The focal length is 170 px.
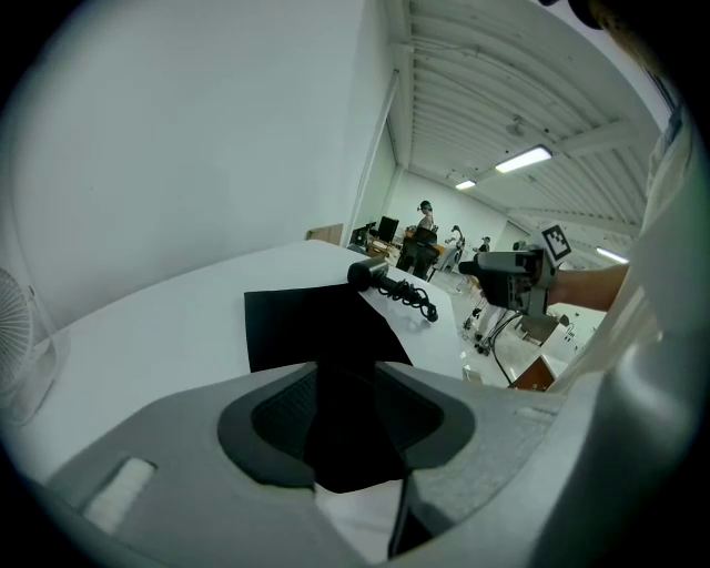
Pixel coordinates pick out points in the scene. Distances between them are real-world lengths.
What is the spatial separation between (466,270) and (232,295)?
0.432 meters

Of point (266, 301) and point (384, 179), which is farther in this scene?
point (384, 179)

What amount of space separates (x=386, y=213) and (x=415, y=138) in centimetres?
237.5

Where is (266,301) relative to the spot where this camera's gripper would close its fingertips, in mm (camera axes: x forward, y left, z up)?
(172, 159, 15)

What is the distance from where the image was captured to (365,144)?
1236 millimetres

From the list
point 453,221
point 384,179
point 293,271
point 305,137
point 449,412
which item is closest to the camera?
point 449,412

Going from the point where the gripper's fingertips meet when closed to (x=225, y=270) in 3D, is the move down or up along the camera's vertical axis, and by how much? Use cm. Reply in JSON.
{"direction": "up", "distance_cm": 7.7}

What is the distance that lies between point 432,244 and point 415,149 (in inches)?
117.69

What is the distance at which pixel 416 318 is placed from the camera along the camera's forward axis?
381mm

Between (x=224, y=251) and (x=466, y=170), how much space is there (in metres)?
4.862

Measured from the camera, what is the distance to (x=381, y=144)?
2283 mm

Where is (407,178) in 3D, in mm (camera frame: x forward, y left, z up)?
(4403, -1700, 3044)

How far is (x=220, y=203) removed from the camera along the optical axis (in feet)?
1.311

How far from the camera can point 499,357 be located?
194.8cm

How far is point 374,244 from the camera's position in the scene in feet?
8.683

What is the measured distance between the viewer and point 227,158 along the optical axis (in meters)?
0.350

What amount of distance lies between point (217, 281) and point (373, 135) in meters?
1.796

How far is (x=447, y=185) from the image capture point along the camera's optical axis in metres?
4.118

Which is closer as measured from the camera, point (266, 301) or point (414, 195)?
point (266, 301)

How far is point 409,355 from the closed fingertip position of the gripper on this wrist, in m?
0.206

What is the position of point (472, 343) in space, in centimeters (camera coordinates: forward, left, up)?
(211.9, -183.2, -95.9)

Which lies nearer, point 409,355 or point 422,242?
point 409,355

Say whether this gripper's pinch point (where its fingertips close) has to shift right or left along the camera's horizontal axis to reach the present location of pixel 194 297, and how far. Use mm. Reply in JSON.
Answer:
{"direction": "left", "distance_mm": 296}

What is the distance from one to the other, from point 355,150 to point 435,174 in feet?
14.020

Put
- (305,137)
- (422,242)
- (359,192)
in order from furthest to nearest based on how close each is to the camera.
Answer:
(422,242)
(359,192)
(305,137)

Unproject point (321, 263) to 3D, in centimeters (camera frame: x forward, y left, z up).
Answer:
(52.1, 9.3, 5.2)

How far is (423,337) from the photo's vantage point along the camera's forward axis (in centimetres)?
32.6
